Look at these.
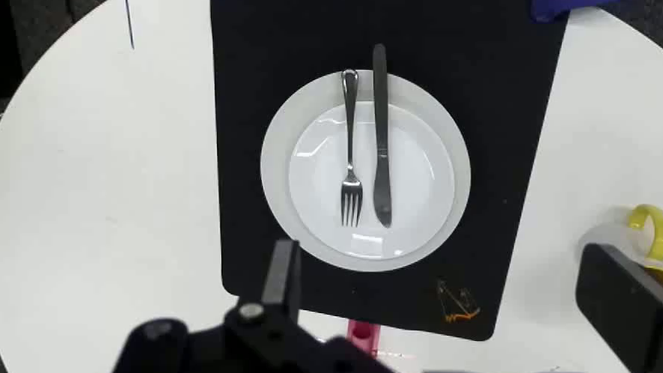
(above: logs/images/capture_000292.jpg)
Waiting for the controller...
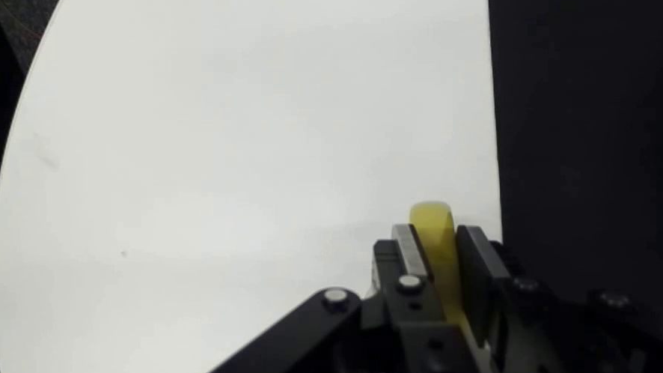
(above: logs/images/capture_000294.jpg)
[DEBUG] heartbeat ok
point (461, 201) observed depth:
26 cm
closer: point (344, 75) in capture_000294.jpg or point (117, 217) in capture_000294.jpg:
Point (344, 75) in capture_000294.jpg
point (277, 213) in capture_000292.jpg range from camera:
63 cm
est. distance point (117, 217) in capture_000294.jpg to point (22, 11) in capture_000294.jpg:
97 cm
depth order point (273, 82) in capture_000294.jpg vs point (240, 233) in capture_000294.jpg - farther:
Point (240, 233) in capture_000294.jpg
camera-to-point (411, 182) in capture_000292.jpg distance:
58 cm
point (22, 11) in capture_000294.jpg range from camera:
106 cm
